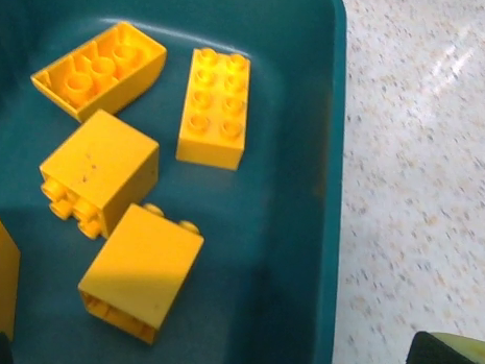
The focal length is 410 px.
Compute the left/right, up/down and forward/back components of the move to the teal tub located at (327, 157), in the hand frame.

right: 0.043 m, up: 0.022 m, forward: 0.070 m

